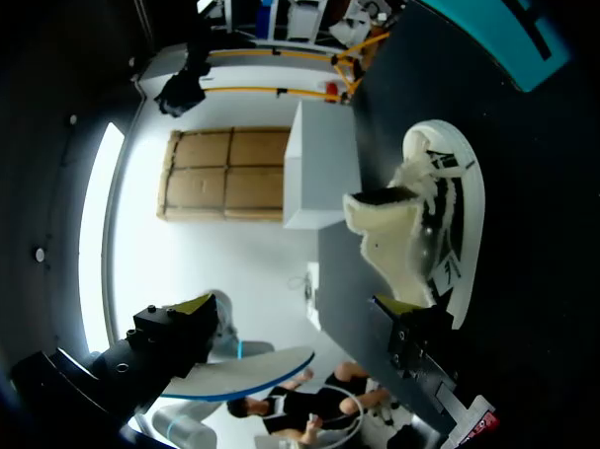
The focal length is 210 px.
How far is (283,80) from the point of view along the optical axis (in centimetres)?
183.8

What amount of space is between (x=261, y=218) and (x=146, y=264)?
3.642 ft

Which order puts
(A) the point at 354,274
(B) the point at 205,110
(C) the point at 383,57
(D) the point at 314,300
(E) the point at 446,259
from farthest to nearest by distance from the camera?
(B) the point at 205,110, (D) the point at 314,300, (A) the point at 354,274, (C) the point at 383,57, (E) the point at 446,259

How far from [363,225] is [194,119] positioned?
2.105 m

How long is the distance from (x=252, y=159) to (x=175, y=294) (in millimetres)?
1286

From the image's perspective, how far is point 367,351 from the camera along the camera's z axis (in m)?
0.374

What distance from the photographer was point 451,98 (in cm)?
17.4

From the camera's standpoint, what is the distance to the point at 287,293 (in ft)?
5.287

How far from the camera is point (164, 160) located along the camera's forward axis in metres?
1.485

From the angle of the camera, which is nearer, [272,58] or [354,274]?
[354,274]

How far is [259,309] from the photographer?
5.106ft

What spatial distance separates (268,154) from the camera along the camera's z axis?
1.611 m

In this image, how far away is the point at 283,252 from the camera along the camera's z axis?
1.641m

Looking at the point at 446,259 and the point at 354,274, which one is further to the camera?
the point at 354,274

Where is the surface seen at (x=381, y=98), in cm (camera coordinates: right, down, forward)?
(16.6, -25.6, 34.6)

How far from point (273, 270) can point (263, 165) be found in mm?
837

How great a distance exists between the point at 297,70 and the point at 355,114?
5.904ft

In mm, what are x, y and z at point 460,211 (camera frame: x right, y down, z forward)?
(151, -12, 155)

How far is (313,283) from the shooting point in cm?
141.3

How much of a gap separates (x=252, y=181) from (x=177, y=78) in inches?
41.36

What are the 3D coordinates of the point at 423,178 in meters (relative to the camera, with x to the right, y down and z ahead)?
(0.111, -0.042, 0.161)

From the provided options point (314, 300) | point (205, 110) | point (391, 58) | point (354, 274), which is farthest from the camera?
point (205, 110)

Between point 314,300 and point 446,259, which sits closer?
point 446,259
